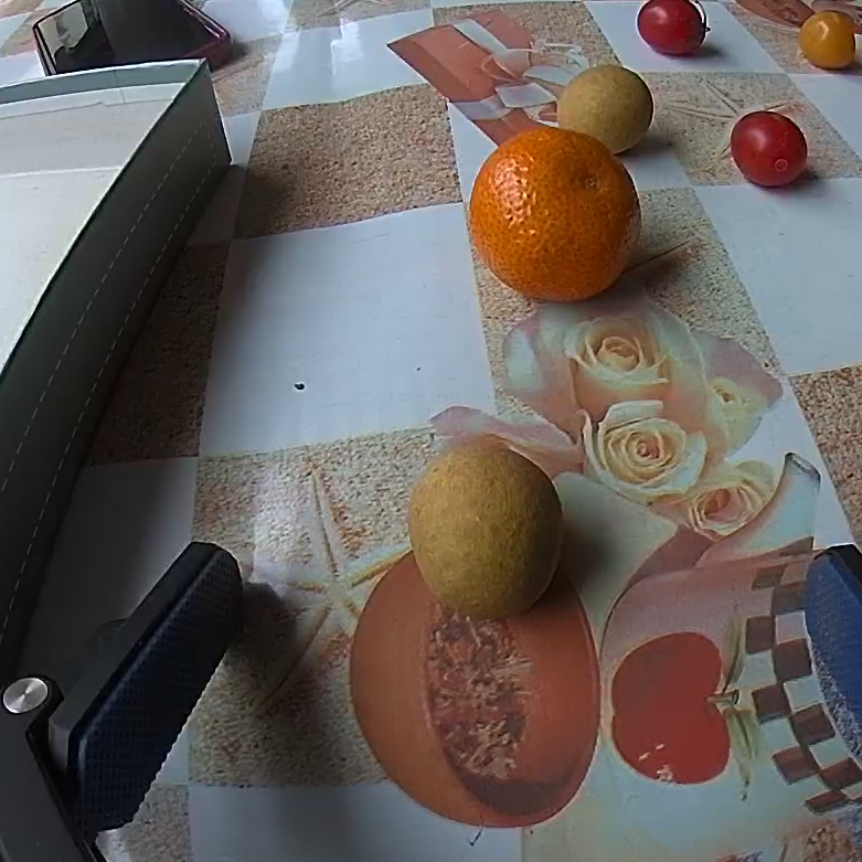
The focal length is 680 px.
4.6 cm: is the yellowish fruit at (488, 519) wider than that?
no
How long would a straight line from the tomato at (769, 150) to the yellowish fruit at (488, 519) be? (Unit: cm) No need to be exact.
13
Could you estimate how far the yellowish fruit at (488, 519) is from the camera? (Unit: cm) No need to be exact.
10
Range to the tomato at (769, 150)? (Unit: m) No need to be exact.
0.17
